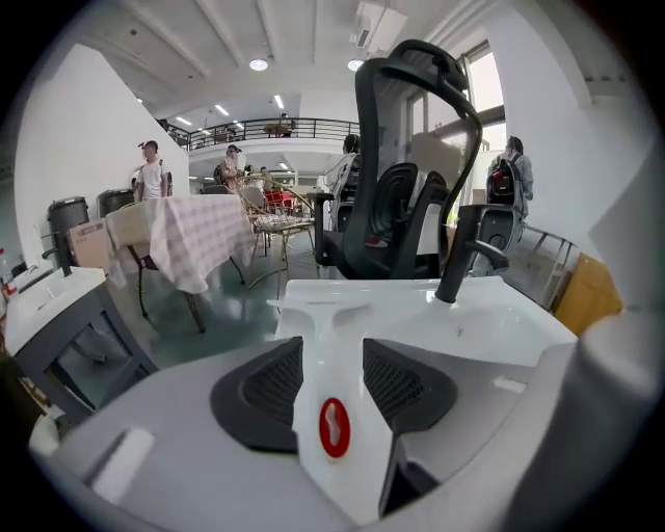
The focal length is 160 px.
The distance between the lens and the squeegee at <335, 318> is 0.222 m.
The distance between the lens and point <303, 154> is 5.050 m.
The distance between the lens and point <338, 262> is 0.543 m.
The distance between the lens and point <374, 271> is 0.470 m.
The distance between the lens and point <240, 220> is 0.965 m.
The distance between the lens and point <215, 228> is 0.716 m.
